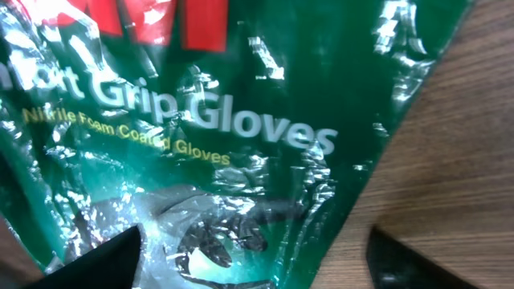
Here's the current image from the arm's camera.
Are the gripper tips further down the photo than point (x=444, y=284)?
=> No.
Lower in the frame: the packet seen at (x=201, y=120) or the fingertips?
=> The fingertips.
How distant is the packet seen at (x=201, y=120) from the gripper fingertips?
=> ~52 mm.
